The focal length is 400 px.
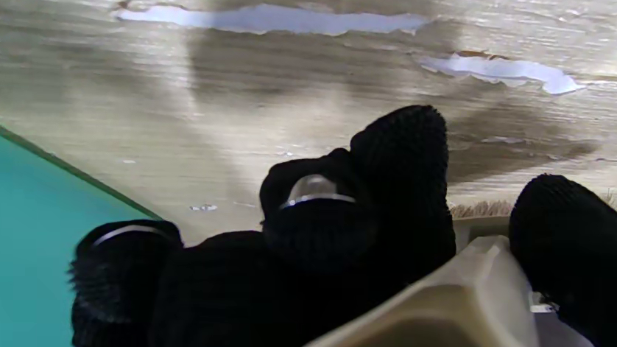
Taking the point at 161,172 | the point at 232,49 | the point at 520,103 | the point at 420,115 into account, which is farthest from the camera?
the point at 161,172

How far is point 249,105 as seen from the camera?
12.4cm

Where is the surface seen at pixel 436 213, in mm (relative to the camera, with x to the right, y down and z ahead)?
(24, 7, 77)

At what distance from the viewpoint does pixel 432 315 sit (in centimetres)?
5.3

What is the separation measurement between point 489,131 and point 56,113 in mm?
145

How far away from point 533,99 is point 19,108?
16.0cm

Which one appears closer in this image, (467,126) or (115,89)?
(115,89)

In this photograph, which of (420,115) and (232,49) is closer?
(420,115)

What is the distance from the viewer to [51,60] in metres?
0.101

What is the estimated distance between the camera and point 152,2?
0.086 metres

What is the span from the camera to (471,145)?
15.7cm

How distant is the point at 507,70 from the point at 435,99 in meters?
0.021

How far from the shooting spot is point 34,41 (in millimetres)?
94

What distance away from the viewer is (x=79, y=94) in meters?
0.115

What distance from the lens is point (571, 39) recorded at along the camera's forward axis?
0.102m

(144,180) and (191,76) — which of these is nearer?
(191,76)

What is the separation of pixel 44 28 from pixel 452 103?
0.373 ft

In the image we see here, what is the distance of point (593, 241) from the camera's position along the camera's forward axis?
0.070 metres

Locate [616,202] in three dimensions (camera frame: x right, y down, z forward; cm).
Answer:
(17.5, 1.7, 22.9)

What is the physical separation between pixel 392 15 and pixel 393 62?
0.017 meters

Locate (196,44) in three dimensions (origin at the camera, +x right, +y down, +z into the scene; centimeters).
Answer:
(-2.8, -3.2, 9.8)

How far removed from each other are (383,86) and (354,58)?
0.016m

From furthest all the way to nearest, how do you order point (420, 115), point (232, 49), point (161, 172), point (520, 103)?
1. point (161, 172)
2. point (520, 103)
3. point (232, 49)
4. point (420, 115)
